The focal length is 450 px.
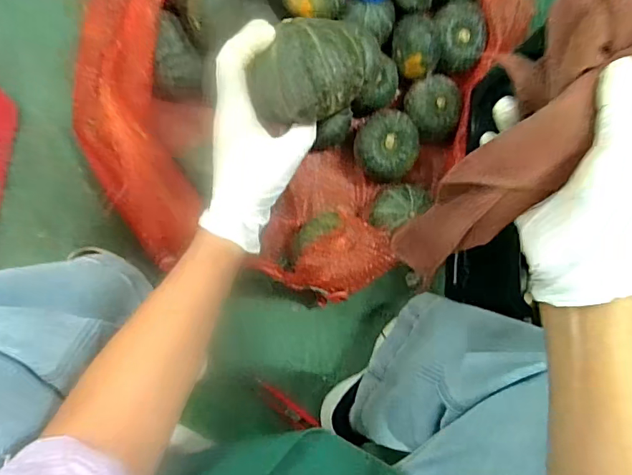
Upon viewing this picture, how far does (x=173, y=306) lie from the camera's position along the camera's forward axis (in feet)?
1.167

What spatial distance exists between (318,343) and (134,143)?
16.80 inches

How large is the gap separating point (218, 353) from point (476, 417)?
470mm

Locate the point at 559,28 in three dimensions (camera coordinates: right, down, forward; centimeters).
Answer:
(15.3, -13.0, 28.5)

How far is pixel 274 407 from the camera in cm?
74.9

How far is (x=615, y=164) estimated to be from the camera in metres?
0.257

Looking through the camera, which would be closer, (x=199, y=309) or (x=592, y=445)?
(x=592, y=445)

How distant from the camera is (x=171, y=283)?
36.0cm

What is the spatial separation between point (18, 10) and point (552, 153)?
843 mm

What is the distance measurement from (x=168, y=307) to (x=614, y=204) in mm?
314

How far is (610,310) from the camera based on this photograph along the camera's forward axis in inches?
10.00

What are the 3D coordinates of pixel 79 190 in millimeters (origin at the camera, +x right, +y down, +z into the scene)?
(-389, -75, 772)

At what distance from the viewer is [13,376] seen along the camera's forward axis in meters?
0.336

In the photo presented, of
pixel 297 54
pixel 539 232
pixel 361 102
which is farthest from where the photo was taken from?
pixel 361 102

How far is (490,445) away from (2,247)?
75.1 cm

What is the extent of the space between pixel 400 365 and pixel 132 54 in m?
0.585

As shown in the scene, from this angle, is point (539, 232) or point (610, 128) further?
point (539, 232)

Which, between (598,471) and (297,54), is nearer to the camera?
(598,471)

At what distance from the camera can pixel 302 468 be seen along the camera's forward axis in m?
0.427

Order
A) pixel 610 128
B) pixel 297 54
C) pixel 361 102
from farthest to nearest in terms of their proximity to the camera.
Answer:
pixel 361 102
pixel 297 54
pixel 610 128

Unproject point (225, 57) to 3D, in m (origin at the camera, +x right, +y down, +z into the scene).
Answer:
(-0.066, -0.131, 0.345)

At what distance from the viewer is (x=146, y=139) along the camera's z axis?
676 mm

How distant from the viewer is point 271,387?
75.3 centimetres
